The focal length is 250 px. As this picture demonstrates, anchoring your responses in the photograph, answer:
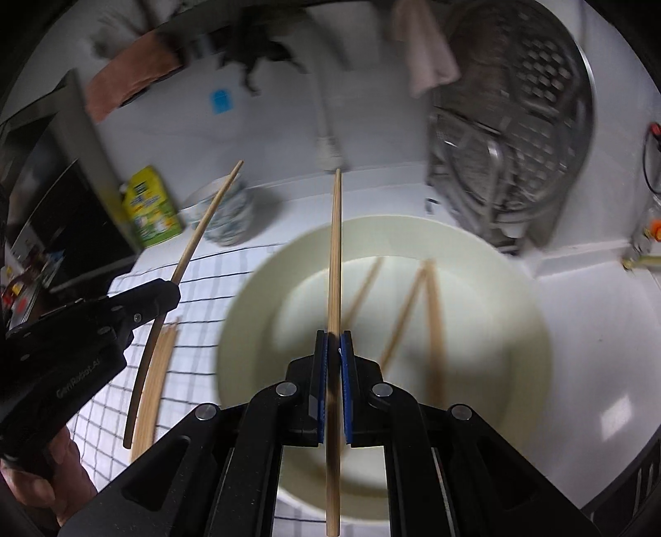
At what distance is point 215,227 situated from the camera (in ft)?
1.210

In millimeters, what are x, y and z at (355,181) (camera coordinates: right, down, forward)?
(47, -194, 463)

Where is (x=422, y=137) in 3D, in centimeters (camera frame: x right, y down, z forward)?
(16.9, -27.0, 40.0)

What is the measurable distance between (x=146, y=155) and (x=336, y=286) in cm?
53.4

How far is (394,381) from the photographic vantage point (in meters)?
0.214

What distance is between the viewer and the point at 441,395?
7.70 inches

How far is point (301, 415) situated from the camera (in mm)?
71

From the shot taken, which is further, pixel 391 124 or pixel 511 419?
pixel 391 124

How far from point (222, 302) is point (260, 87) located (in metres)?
0.358

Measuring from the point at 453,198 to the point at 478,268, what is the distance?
0.188 meters

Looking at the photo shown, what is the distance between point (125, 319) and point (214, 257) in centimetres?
30.8

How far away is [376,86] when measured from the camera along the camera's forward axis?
1.073 feet

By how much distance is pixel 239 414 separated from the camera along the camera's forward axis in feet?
0.233

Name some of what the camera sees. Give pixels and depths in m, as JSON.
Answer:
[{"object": "cream bowl", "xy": [495, 289], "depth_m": 0.228}]

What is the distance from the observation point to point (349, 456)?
17.6 centimetres

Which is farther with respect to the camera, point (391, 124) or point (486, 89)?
point (391, 124)

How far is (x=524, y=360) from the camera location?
0.574 feet
